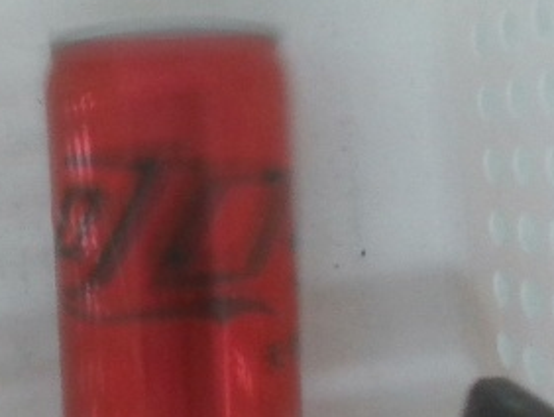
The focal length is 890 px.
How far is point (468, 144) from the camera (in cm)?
22.5
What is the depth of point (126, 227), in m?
0.183
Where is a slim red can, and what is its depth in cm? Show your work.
Position in the image: (169, 307)
Opposite edges: (59, 317), (297, 304)
Size in pixels = √((297 - 59)² + (317 - 304)²) = 238 px
Actual size ≈ 5.2 cm
Distance = focal length · actual size / size in pixels = 890 · 5.2 / 238 = 19.4 cm
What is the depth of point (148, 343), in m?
0.184
